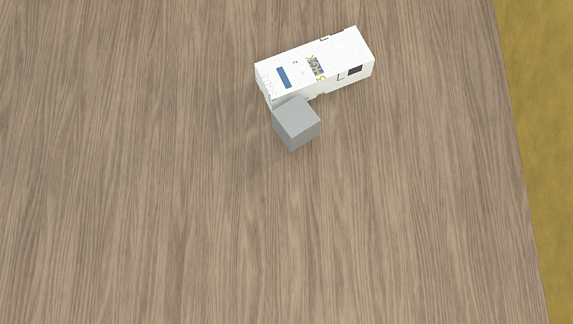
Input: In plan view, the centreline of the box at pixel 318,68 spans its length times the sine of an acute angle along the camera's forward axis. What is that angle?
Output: 24 deg
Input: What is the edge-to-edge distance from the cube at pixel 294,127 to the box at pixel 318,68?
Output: 7mm
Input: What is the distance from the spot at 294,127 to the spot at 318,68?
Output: 93mm
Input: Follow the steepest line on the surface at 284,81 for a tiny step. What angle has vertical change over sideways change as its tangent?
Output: 0 deg
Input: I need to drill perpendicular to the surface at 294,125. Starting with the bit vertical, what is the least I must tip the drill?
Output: 0 deg
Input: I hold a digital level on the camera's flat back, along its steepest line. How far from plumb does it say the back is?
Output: 68 deg
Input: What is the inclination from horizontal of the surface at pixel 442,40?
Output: 0 deg
